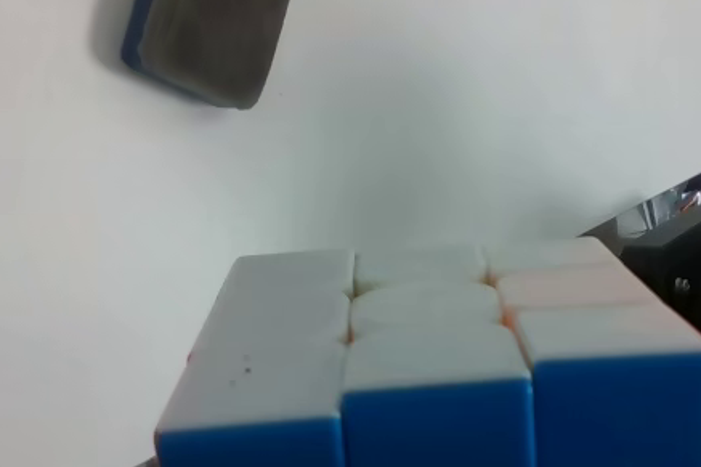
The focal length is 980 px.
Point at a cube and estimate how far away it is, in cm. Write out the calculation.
Location: (435, 406)
Opposite edges: (347, 446), (533, 436)
Apparent size = √((533 - 347)² + (446 - 436)²) = 186 px
Physical size ≈ 1.9 cm
Distance = focal length · physical size / apparent size = 980 · 1.9 / 186 = 10.0 cm
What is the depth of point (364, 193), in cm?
47.6
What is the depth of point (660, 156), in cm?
64.9
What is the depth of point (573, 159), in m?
0.585
